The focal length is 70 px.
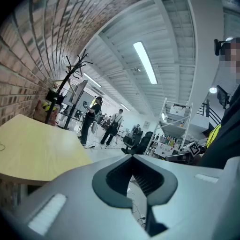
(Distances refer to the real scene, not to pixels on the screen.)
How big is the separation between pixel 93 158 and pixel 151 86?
3.103 m

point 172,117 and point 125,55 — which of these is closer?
point 172,117

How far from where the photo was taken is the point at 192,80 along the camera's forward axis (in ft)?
4.046

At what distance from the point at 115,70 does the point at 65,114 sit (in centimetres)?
245.1

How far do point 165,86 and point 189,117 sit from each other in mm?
1674

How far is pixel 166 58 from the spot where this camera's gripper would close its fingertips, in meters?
2.245

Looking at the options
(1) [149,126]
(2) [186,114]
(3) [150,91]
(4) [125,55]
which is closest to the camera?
(2) [186,114]

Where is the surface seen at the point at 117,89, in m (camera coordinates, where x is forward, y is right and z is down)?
(3.857, -0.202, -1.716)

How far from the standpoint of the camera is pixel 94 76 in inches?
148.49

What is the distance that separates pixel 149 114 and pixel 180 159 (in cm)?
473.1

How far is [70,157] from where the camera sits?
0.337 meters

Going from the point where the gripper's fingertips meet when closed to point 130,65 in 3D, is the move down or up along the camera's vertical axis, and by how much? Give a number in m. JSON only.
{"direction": "up", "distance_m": 1.921}

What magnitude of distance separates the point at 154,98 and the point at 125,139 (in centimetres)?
321.9

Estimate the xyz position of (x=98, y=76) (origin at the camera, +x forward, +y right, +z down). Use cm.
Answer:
(357.9, -125.0, -242.9)

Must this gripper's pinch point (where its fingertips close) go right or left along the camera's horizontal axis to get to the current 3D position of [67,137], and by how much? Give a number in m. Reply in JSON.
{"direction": "left", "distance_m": 0.469}

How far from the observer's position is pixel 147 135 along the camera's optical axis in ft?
4.915

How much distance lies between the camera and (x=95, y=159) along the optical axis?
1.579m

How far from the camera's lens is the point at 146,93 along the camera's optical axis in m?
3.144

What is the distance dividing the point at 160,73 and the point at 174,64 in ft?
2.272

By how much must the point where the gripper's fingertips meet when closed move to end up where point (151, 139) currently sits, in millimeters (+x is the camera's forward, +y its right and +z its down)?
(1176, 585, 329)

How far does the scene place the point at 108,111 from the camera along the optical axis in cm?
538.5

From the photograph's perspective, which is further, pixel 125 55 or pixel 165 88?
pixel 165 88

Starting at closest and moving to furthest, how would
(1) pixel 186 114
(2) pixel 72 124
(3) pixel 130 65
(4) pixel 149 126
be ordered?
1. (1) pixel 186 114
2. (3) pixel 130 65
3. (2) pixel 72 124
4. (4) pixel 149 126

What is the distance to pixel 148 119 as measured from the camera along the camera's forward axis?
14.872 feet

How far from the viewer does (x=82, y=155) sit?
1.364ft

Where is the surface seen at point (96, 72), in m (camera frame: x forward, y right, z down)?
(3.361, -1.333, -2.500)

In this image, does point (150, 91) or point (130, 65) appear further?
point (150, 91)
